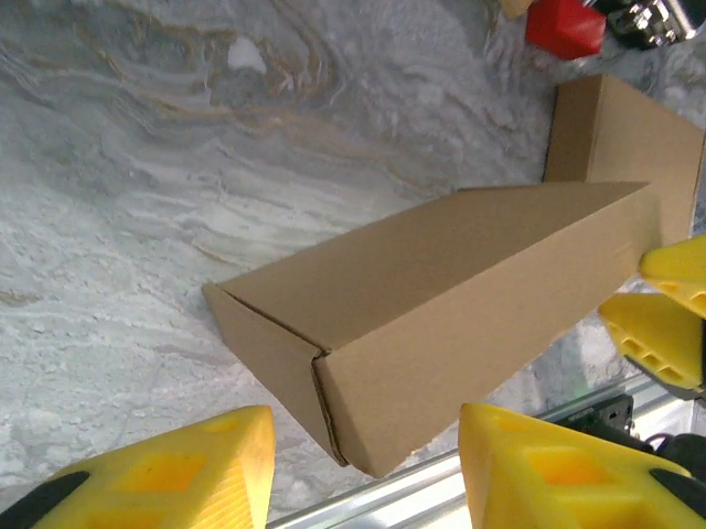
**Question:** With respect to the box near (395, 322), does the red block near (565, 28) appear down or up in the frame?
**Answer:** up

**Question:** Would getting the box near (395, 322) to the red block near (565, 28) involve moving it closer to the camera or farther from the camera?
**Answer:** farther

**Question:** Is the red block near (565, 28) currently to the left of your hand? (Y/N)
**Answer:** N

